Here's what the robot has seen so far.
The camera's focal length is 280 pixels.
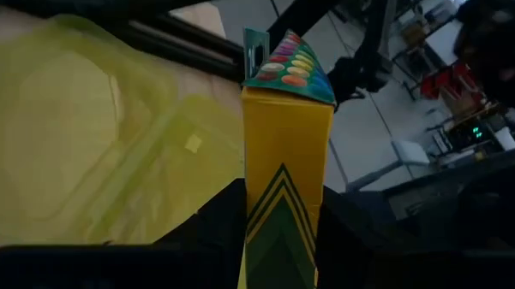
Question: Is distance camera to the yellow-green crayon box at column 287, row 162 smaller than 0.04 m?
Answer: No

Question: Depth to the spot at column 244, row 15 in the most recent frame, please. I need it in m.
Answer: 2.183 m

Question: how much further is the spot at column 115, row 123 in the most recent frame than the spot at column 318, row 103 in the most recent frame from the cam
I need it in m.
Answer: 0.205 m

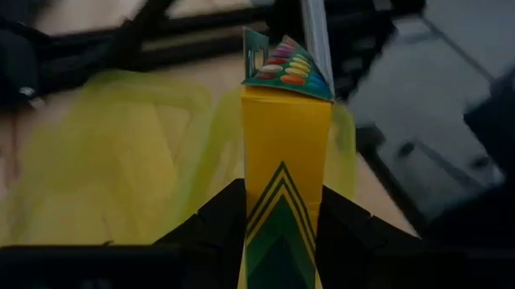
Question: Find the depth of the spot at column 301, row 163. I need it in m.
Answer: 0.075 m

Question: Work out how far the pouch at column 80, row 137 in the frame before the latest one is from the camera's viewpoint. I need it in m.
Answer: 0.244 m

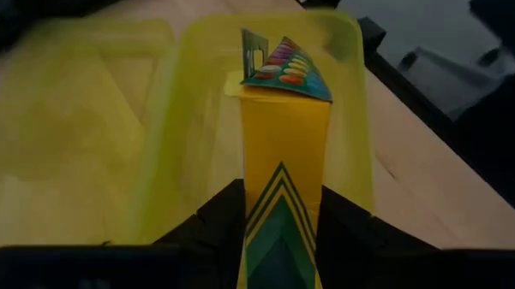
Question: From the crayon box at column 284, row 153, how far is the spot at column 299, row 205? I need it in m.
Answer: 0.016 m

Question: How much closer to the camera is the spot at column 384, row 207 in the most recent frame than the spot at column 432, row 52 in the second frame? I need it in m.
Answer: 1.564 m

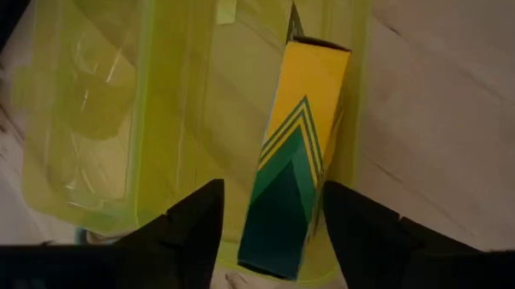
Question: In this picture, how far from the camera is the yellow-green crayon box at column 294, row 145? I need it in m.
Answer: 0.096 m

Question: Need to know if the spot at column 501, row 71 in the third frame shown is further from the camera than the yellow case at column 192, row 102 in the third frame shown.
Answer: Yes

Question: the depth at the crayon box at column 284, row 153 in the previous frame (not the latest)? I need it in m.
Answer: 0.073 m

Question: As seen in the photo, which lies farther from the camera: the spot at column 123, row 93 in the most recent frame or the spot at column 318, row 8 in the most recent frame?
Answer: The spot at column 123, row 93 in the most recent frame

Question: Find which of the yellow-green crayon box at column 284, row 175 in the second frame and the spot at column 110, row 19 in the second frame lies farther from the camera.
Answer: The spot at column 110, row 19 in the second frame

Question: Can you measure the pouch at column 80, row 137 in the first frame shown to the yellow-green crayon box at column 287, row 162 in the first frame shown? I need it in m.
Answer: 0.238 m

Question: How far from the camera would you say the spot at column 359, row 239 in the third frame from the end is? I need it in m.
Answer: 0.063 m

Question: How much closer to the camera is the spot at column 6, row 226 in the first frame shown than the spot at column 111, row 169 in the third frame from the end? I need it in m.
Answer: 0.080 m

